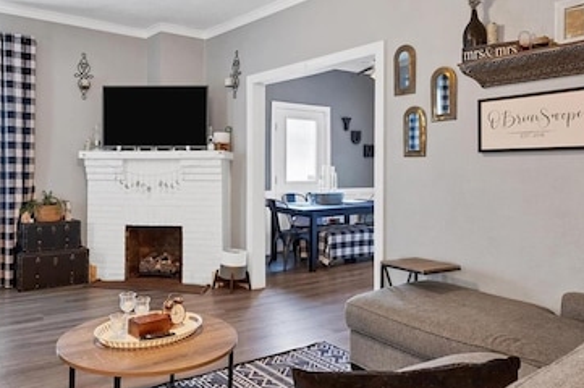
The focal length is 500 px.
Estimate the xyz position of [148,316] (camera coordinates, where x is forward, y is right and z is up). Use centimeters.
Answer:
(238, -70, -59)

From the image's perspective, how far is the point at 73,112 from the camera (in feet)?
17.8

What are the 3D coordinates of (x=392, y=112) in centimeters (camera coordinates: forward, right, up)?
(380, 74, 61)

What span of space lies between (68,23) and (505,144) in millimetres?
4606

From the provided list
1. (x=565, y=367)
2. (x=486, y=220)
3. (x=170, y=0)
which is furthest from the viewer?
(x=170, y=0)

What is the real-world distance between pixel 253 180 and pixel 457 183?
8.08 ft

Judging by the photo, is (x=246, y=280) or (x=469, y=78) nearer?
(x=469, y=78)

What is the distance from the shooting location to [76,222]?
5153 millimetres

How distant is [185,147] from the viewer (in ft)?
17.8

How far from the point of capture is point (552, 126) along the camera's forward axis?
293 centimetres

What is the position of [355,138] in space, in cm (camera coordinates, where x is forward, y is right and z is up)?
(784, 96, 87)

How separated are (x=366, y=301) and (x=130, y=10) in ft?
12.9

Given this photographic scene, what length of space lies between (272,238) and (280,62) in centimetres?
257

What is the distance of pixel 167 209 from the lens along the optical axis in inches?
214

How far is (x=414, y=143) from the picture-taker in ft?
11.9

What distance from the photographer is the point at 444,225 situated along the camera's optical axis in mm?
3484

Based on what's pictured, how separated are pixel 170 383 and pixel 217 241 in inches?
104

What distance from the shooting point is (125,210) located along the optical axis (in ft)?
17.8

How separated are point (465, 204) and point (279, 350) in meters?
1.59

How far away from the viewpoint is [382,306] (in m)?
2.82

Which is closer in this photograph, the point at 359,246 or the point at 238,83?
the point at 238,83

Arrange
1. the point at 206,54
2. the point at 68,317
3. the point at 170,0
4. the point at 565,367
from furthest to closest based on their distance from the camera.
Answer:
the point at 206,54 → the point at 170,0 → the point at 68,317 → the point at 565,367
